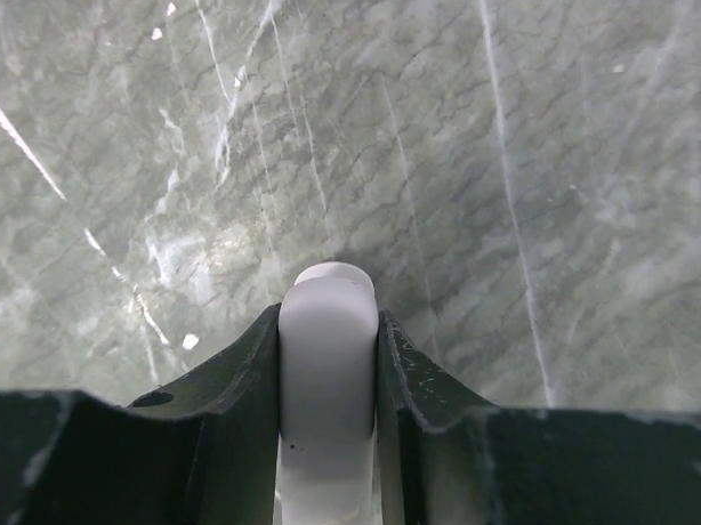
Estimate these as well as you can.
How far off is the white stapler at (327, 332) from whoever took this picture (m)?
I'd say 0.123 m.

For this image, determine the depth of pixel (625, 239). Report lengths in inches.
Close to 7.0 in.

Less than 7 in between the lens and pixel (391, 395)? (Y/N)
Y

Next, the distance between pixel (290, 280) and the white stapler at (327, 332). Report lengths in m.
I'd say 0.061 m.

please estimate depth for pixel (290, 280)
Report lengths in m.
The camera is 0.180 m from pixel (290, 280).

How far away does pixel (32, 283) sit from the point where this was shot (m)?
About 0.181 m from the camera.

